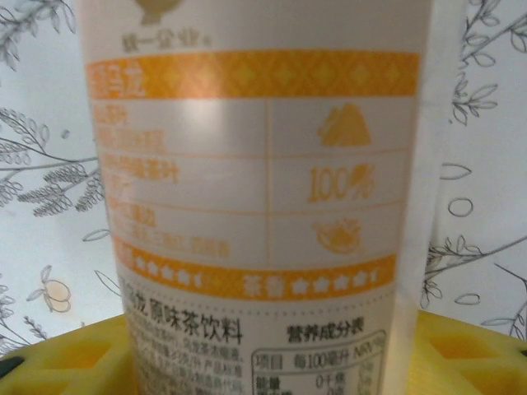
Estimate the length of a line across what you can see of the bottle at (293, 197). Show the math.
Real size ≈ 5.1 cm
Edge pixels: (106, 197), (407, 197)
Size in the image = 407 − 106 = 301 px
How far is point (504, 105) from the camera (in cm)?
7.9
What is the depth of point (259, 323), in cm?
4.9
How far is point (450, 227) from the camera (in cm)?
9.0
